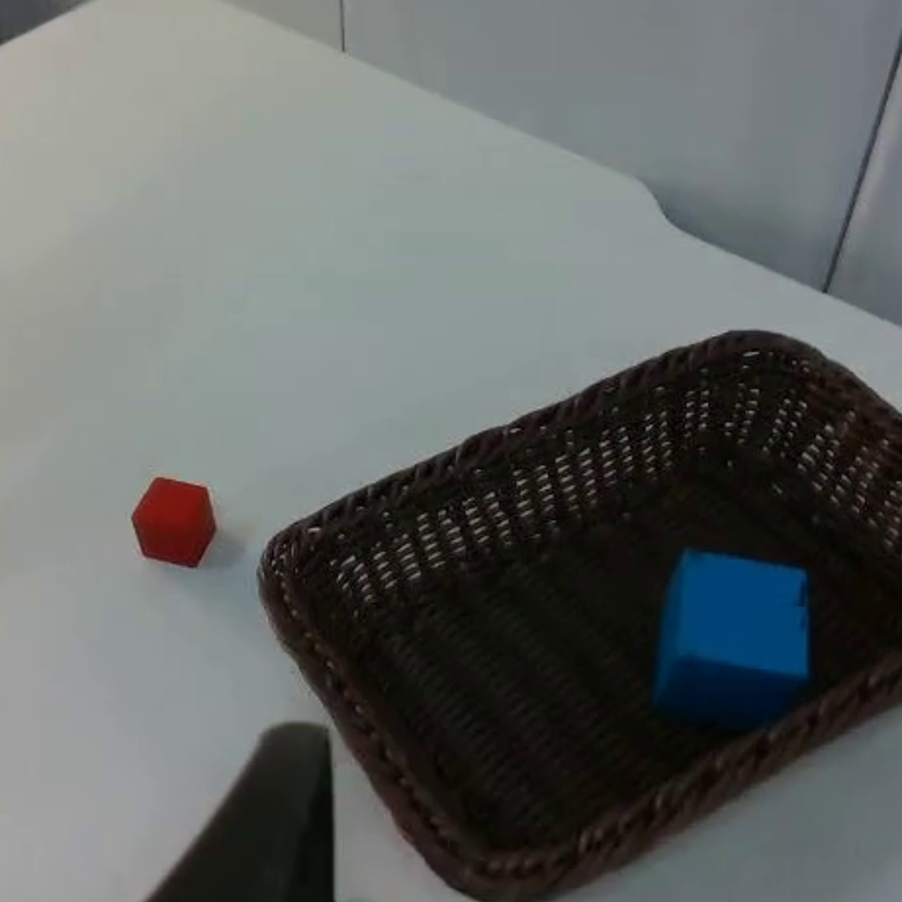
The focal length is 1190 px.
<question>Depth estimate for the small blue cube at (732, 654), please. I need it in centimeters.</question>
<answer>46.2 centimeters.</answer>
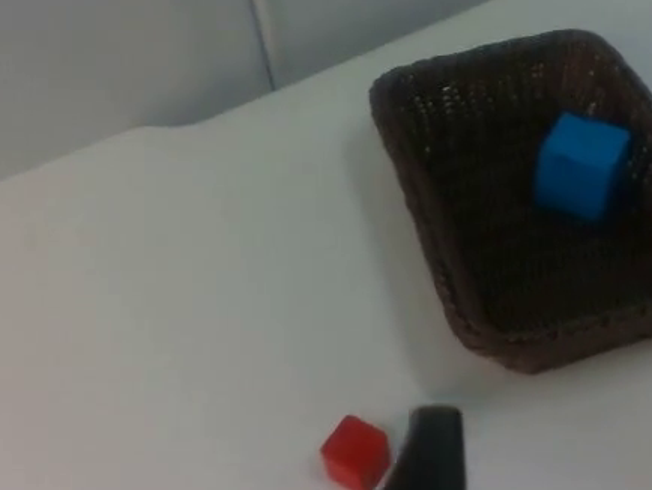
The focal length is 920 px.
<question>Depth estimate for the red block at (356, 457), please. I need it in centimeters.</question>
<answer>51.3 centimeters.</answer>
